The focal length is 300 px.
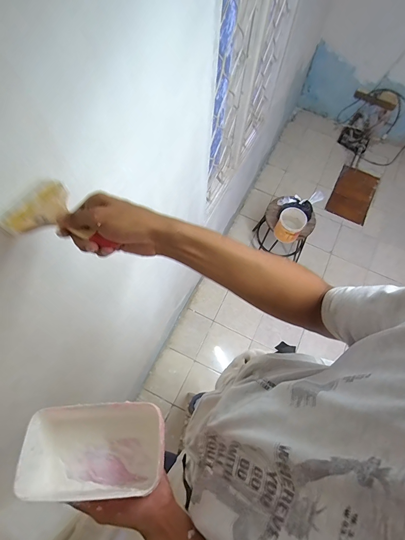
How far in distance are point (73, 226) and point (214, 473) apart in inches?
14.49

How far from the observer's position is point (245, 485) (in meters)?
0.334

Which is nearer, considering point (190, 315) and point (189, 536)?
point (189, 536)

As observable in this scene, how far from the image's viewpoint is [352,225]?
96.80 inches

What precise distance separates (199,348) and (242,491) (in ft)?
5.643

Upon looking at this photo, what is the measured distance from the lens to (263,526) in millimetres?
275

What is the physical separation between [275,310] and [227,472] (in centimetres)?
21.5

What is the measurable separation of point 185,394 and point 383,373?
1.807 metres

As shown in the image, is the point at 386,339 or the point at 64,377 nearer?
the point at 386,339

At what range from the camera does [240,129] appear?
1.519 meters

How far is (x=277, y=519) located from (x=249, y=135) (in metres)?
1.787

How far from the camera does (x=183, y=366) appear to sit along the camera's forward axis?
6.439 feet

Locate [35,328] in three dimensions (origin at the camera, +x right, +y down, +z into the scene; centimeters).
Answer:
(-44.5, 15.7, 80.6)

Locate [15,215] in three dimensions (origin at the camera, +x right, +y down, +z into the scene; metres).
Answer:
(-0.244, -0.071, 0.394)

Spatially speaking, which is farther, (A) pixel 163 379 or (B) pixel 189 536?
(A) pixel 163 379

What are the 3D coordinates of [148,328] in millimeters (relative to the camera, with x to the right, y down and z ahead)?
(-254, 276, 1414)

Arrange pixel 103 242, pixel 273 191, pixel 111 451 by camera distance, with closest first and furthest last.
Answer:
pixel 103 242 < pixel 111 451 < pixel 273 191

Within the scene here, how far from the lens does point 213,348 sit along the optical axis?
206.7cm

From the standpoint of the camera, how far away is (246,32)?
1.065 metres

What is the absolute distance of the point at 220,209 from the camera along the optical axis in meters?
1.851

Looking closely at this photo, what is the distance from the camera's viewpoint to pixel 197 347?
203.4 cm

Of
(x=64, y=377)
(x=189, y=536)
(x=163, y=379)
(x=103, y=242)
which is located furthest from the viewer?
(x=163, y=379)

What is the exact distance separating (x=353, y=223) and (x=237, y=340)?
4.450ft
